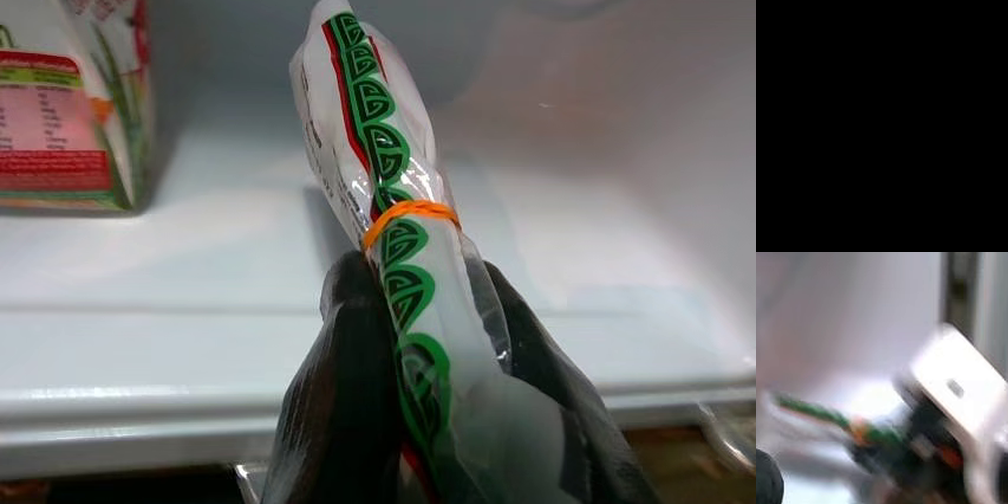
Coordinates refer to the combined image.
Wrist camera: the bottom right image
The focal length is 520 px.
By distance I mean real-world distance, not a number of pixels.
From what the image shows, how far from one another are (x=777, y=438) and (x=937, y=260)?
0.215 m

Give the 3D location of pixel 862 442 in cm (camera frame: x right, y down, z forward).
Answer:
(-1.4, 4.7, 37.2)

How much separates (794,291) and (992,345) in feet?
0.697

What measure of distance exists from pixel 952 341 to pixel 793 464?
19.4 centimetres

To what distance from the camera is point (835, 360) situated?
22.27 inches

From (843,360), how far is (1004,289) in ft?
0.654

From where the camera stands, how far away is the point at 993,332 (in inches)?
18.29

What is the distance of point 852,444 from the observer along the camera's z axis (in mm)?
382

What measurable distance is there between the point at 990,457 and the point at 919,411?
0.168 ft

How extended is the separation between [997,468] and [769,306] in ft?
1.116

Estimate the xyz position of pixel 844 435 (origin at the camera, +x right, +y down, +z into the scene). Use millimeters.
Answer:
(-28, 44, 387)

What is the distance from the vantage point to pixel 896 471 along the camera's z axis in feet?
1.137

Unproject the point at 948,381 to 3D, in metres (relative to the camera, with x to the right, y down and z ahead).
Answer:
(0.037, 0.002, 0.290)

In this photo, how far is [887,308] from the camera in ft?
1.693

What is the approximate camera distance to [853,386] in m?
0.545

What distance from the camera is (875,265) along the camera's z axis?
1.646 feet

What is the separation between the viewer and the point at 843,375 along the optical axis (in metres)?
0.562

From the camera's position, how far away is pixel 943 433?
0.973 feet
